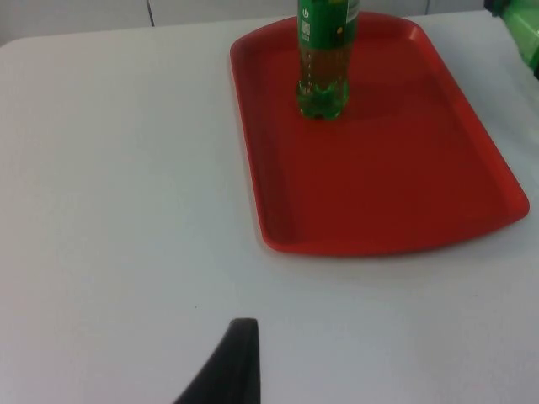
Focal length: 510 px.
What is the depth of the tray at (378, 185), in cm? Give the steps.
Actual size ≈ 25.8 cm
Opposite edges: (248, 155), (474, 111)
Size in the image = sqrt((474 - 248)^2 + (155 - 111)^2) = 230 px
Depth = focal length * actual size / size in the image = 510 * 25.8 / 230 = 57.2 cm
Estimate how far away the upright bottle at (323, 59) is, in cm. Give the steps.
Actual size ≈ 5.1 cm
Opposite edges: (300, 59), (349, 59)
Size in the image = 349 - 300 = 49 px
Depth = focal length * actual size / size in the image = 510 * 5.1 / 49 = 53.1 cm
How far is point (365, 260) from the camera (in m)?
0.468
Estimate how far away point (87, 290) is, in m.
0.453
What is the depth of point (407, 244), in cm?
46.4
